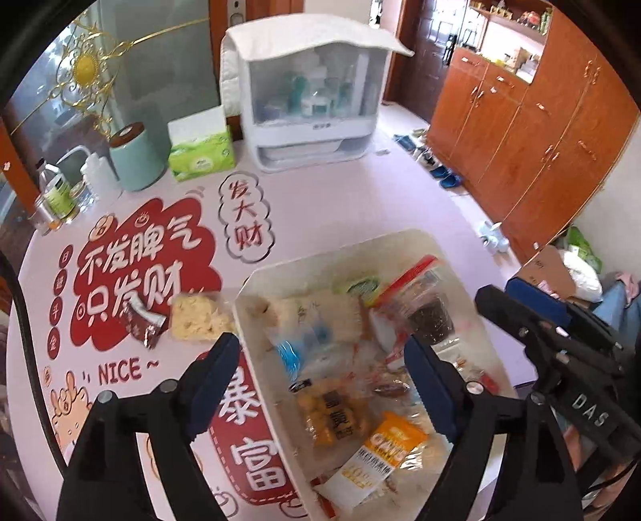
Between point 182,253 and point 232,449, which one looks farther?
point 182,253

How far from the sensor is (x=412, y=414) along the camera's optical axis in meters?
0.210

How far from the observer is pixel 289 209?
403 mm

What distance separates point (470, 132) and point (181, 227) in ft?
6.321

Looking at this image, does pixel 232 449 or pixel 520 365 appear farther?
pixel 520 365

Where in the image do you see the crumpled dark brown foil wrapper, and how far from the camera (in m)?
(144, 320), 0.271 m

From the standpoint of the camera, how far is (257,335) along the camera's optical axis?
26.6 centimetres

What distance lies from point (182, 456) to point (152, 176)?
1.839 ft

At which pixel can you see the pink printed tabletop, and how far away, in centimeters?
[320, 200], 41.9 centimeters

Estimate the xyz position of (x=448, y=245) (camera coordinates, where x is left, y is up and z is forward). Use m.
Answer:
(-0.227, 0.046, 0.389)

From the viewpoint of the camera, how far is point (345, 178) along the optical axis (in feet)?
1.495

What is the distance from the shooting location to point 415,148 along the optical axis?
177.0cm

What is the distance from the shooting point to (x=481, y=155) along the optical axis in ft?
4.448

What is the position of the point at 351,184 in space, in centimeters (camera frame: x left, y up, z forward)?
(-6.2, 16.5, 44.5)

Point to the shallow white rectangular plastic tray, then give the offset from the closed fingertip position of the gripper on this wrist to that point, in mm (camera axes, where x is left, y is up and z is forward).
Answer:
(408,249), offset (-119, 64, 179)

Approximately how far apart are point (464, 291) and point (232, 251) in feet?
1.043

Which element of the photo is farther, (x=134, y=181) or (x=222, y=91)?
(x=134, y=181)

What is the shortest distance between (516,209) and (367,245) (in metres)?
1.649

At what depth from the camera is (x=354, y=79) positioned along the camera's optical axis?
328 millimetres

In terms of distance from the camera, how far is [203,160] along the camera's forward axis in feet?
1.345
